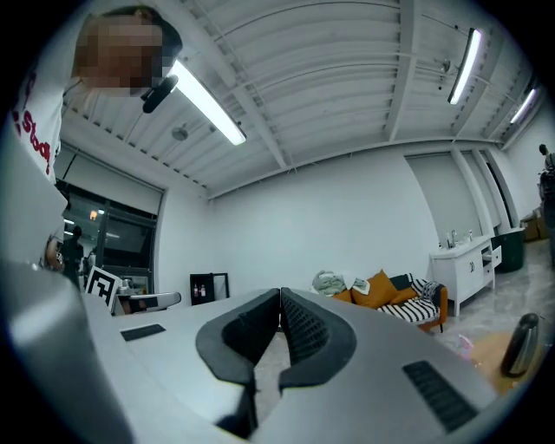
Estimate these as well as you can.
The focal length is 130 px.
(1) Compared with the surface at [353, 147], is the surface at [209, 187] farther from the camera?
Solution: Yes.
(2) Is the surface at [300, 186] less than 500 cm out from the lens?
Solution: Yes.
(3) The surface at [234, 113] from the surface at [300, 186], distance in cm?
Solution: 151
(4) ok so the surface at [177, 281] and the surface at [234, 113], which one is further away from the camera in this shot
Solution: surface at [177, 281]
